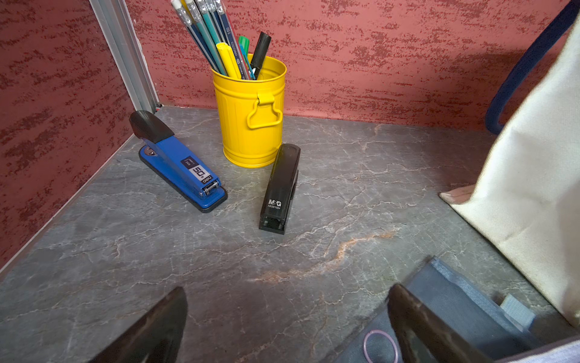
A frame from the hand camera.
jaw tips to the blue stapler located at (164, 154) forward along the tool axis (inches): 6.2
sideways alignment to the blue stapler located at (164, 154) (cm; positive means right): -14.1
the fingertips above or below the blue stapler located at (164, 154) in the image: below
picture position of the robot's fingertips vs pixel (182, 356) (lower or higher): higher
